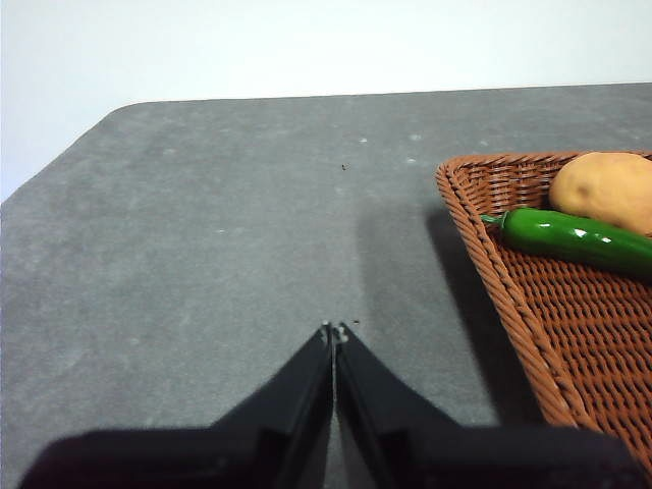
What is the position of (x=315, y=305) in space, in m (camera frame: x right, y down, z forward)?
(-0.013, 0.041, 0.318)

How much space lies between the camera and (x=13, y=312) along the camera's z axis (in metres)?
0.320

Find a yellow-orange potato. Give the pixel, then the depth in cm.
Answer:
(606,187), 31.2 cm

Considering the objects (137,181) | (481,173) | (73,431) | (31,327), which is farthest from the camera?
(137,181)

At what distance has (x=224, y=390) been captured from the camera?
0.854 feet

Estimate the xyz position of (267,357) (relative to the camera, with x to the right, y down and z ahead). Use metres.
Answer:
(-0.040, 0.068, 0.280)

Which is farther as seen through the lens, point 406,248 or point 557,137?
point 557,137

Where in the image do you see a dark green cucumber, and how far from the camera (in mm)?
(571,237), 314 mm

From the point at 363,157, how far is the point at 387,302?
25.1 centimetres

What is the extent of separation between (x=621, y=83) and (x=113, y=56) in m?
0.780

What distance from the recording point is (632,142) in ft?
1.758

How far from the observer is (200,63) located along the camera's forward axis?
69.5cm

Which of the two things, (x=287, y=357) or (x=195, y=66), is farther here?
(x=195, y=66)

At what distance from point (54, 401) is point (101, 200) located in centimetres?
24.8

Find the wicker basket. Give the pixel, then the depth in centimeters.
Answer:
(489, 256), 26.2 centimeters

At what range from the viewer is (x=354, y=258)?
14.26 inches

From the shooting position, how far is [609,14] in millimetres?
675

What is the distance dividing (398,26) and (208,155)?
0.349 meters

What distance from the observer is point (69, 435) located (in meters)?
0.239

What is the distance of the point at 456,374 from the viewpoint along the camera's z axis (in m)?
0.265
